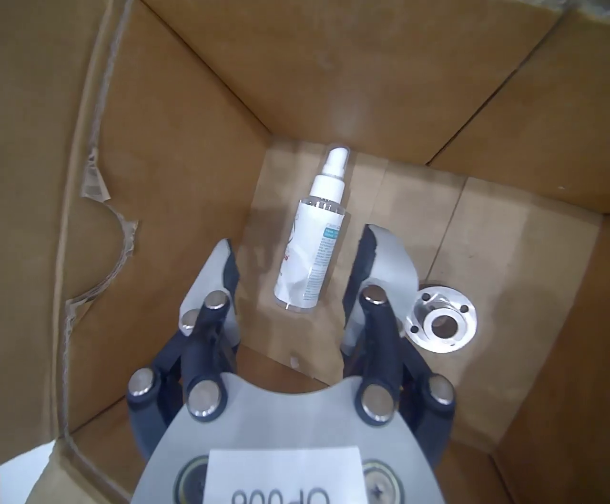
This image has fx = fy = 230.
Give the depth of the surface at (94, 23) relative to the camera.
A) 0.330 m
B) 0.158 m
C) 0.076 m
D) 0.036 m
C
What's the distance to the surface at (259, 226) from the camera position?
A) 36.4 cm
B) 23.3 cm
B
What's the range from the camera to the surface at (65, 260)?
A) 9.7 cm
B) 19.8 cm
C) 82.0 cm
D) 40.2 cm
A
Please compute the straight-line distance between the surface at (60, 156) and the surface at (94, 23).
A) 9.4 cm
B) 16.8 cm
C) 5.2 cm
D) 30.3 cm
C
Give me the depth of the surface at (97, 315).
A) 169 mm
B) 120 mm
B
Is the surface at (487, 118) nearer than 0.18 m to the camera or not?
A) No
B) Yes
B
